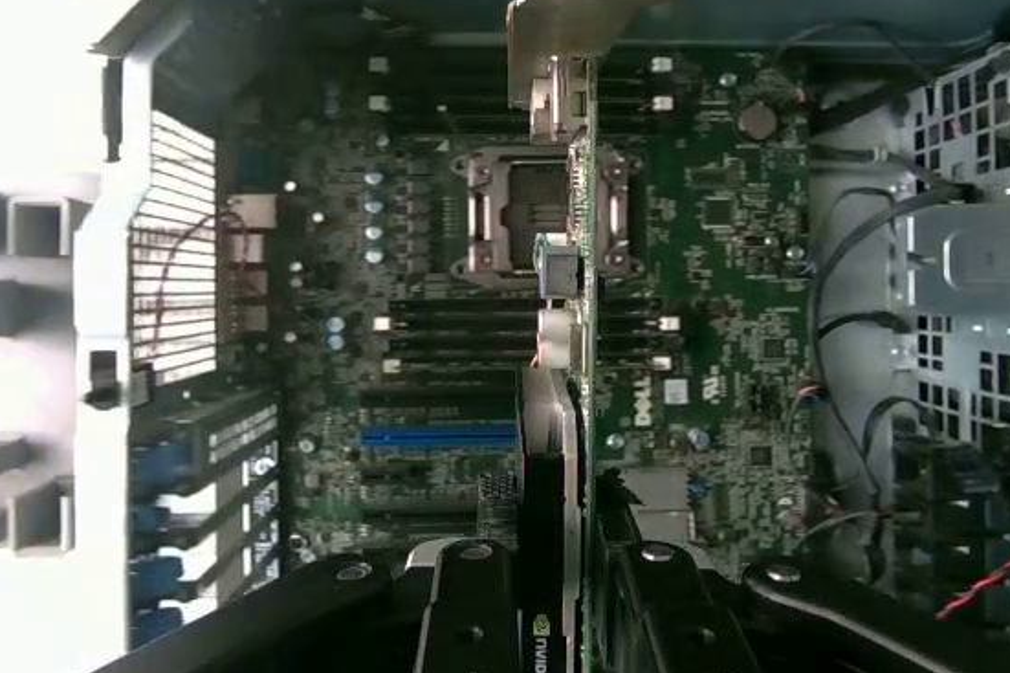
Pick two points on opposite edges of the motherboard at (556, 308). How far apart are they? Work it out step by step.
Actual size ≈ 28.6 cm
Edges: (268, 304), (803, 312)
Size in the image = sqrt((803 - 268)^2 + (312 - 304)^2) = 535 px
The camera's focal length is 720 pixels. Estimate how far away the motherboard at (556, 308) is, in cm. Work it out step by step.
Distance = focal length * actual size / size in the image = 720 * 28.6 / 535 = 38.5 cm
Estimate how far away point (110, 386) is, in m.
0.23
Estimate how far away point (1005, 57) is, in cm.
32.6
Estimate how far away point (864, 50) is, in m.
0.39
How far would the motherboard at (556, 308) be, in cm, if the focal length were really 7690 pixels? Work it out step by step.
Distance = focal length * actual size / size in the image = 7690 * 28.6 / 535 = 411.1 cm
